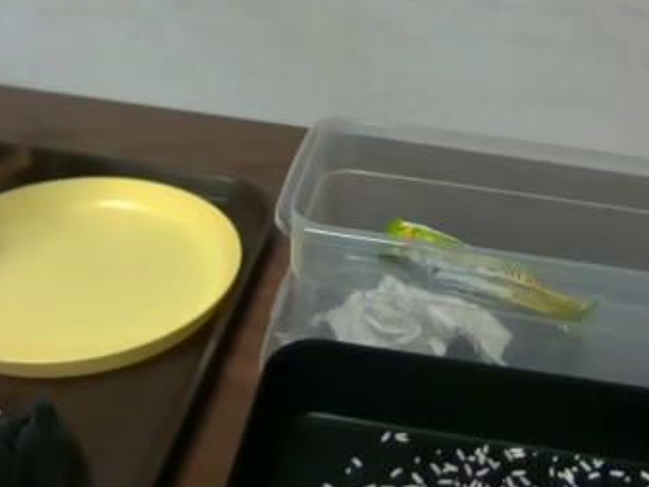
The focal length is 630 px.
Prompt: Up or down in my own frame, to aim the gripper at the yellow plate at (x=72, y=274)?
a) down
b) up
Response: a)

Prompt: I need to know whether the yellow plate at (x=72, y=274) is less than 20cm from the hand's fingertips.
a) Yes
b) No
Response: b)

